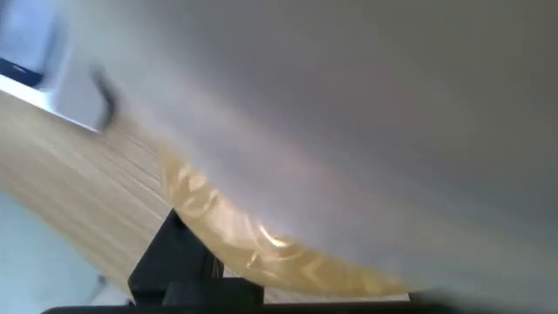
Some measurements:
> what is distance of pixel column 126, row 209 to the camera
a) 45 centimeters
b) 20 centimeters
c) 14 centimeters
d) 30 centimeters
b) 20 centimeters
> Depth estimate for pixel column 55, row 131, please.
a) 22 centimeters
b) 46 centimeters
a) 22 centimeters
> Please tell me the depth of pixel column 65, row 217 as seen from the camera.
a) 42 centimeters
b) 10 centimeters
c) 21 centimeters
c) 21 centimeters
